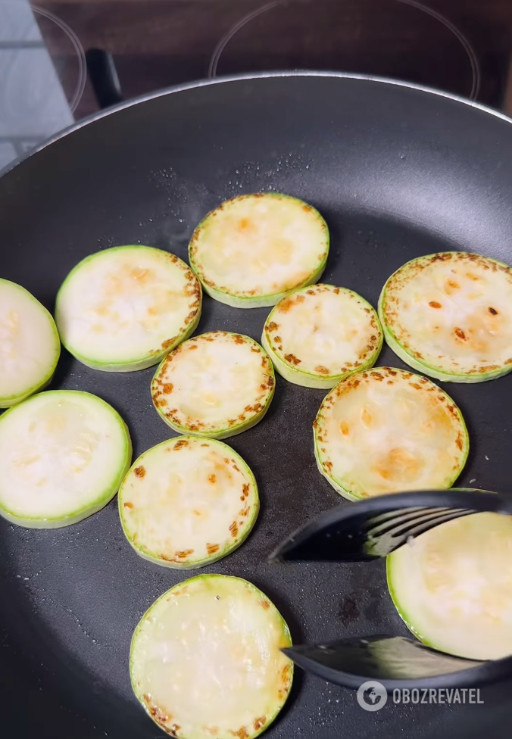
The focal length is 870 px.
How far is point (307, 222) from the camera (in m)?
0.375
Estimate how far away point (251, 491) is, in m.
0.325
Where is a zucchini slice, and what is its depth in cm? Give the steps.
Location: (389, 435)
Edges: (315, 434), (466, 435)
Apparent span = √((466 − 315)² + (435 − 434)²) = 151 px
Actual span ≈ 5.8 cm
Distance = focal length × actual span / apparent span = 870 × 5.8 / 151 = 33.4 cm
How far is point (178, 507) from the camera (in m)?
0.321
